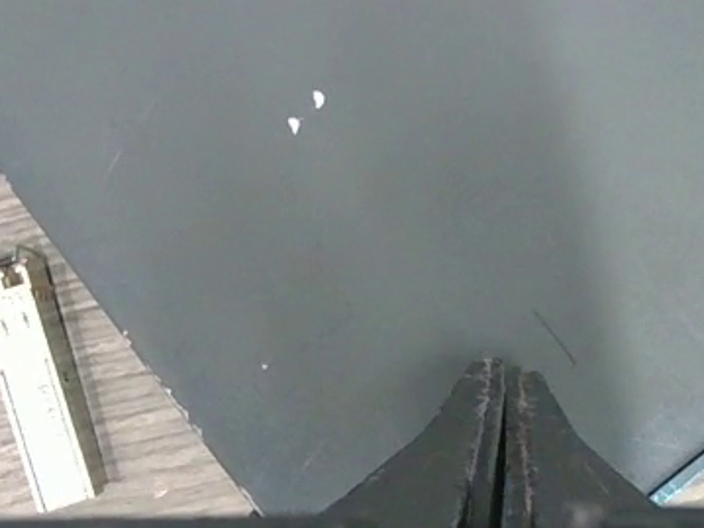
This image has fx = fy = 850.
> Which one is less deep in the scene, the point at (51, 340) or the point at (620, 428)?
point at (620, 428)
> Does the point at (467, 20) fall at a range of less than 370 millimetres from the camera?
Yes
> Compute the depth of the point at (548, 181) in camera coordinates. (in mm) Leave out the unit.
151
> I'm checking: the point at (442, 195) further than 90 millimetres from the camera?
Yes
